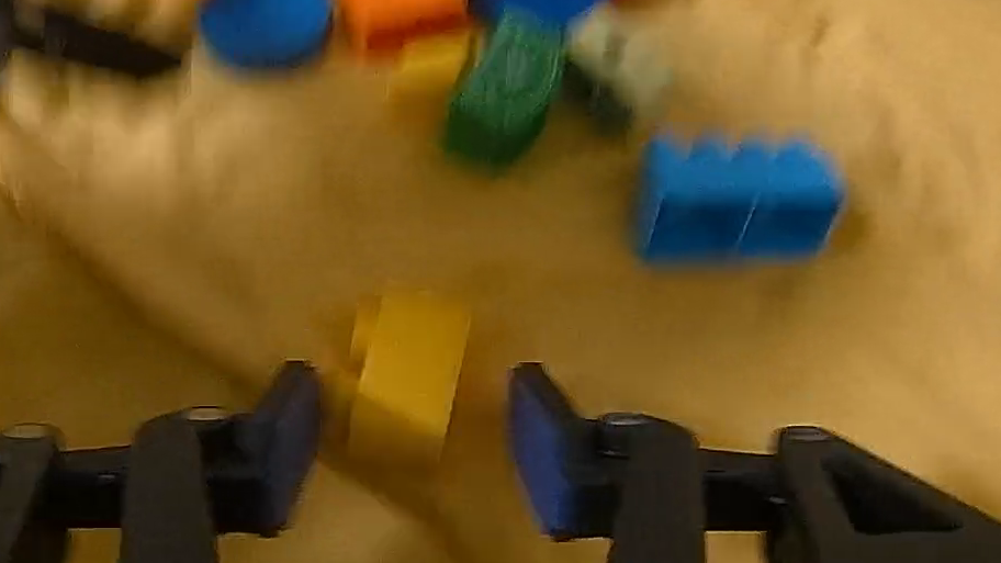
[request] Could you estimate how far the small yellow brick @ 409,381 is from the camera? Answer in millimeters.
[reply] 157
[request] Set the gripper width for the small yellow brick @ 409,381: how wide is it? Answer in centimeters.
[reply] 2.0
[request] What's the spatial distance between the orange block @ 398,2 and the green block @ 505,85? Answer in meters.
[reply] 0.039
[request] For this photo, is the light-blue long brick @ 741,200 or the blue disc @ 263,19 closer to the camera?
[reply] light-blue long brick
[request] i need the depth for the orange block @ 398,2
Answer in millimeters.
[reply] 207
